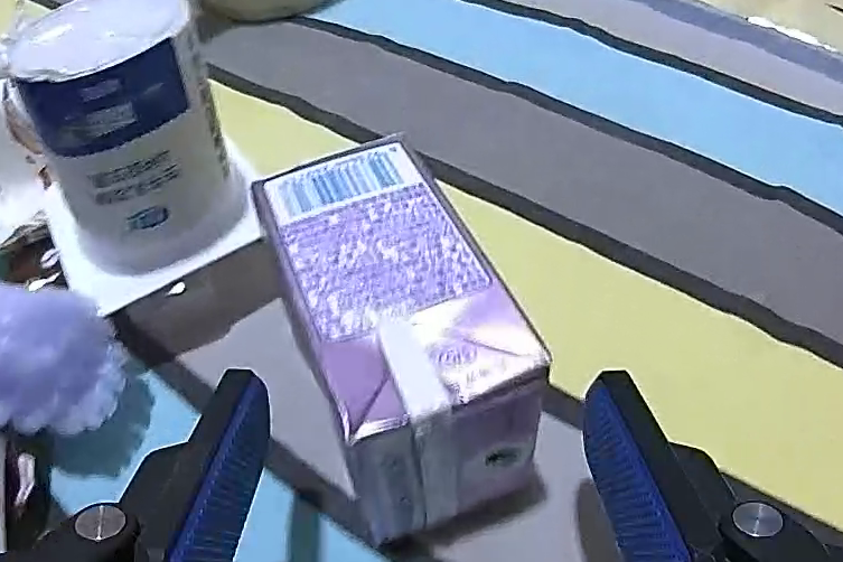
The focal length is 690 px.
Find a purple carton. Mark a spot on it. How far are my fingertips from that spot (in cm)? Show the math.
Where the fingertips would meet: pixel (421, 407), depth ≈ 12.9 cm
Purple carton: pixel (433, 371), depth ≈ 11.2 cm
Forward = object depth - fingertip depth = 11.2 - 12.9 = -1.7 cm
Right of the fingertips ≈ 0.2 cm
Down from the fingertips ≈ -1.1 cm
Total distance = sqrt(forward^2 + right^2 + down^2) = sqrt((-1.7)^2 + 0.2^2 + (-1.1)^2) = 2.0 cm
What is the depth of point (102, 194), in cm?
15.2
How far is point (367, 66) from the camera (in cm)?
27.2
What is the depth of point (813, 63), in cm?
25.6
